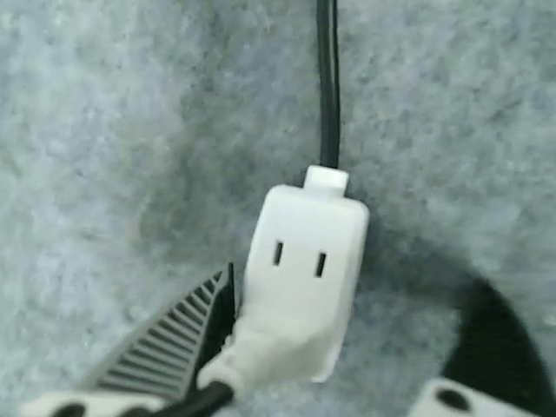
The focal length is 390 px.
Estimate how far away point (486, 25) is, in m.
0.11
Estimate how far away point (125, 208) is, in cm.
14.4
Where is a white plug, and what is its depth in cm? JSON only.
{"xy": [306, 254], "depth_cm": 11.3}
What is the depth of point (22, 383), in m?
0.17
